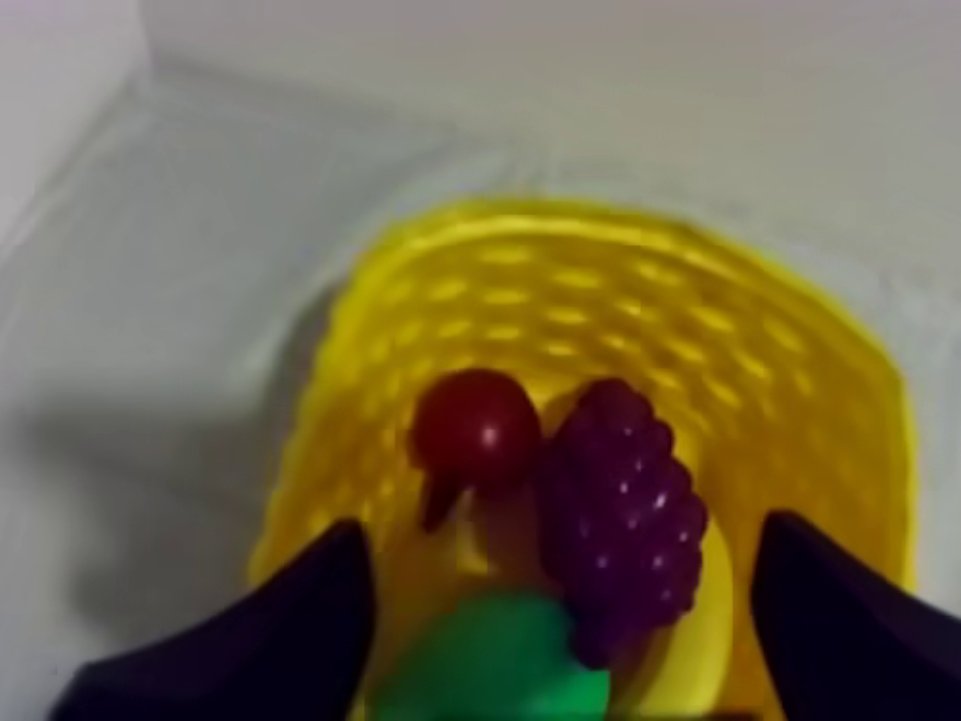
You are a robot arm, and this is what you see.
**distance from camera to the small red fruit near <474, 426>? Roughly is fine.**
~29 cm

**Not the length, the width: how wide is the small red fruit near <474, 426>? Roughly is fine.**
~5 cm

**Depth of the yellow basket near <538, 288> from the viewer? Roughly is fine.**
~29 cm

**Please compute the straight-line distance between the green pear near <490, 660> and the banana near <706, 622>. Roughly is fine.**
~9 cm

